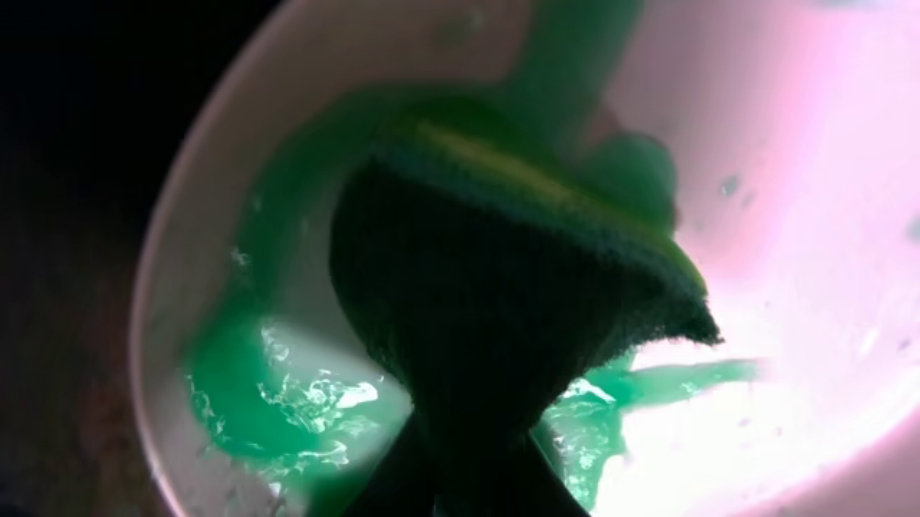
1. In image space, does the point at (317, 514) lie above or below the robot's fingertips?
below
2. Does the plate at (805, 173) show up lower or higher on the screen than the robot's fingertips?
higher
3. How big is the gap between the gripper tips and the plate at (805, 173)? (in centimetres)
8.4 cm
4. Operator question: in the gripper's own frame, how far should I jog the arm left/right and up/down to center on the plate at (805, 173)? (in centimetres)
right by 6.7 cm / up by 4.8 cm
